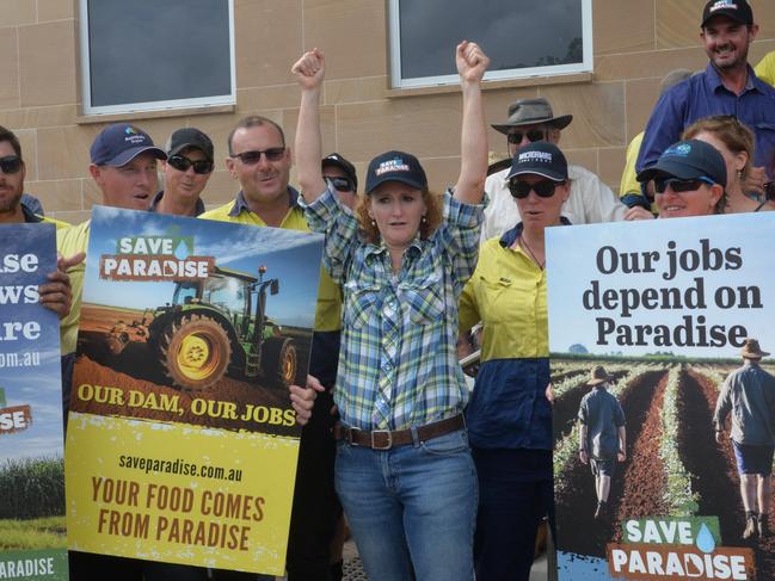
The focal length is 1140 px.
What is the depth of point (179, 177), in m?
5.023
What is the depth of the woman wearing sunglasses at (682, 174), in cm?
383.2
